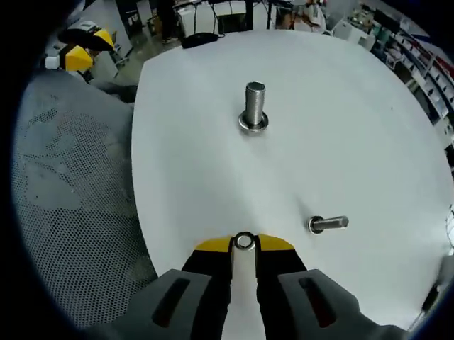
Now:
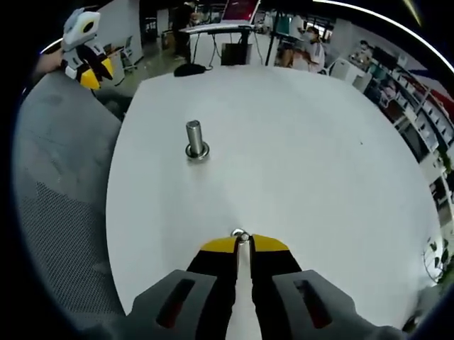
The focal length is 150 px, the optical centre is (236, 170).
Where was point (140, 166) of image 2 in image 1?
[174, 152]
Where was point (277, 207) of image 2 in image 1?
[348, 178]
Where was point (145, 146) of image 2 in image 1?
[173, 127]
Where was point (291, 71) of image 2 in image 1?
[305, 34]
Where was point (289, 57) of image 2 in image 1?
[289, 21]
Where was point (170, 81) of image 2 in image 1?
[179, 54]
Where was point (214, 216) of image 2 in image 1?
[291, 199]
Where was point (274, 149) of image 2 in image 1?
[328, 114]
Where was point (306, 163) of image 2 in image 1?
[358, 128]
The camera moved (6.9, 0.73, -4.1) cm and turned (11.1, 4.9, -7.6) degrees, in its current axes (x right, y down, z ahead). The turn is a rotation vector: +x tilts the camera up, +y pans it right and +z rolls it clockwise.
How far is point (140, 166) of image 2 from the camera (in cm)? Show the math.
In image 1: (174, 152)
Lens distortion: too large to triangulate
Depth by eye ≈ 22.1 cm
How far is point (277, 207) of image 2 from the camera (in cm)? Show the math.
In image 1: (348, 178)
Lens distortion: too large to triangulate
Depth by eye ≈ 20.2 cm
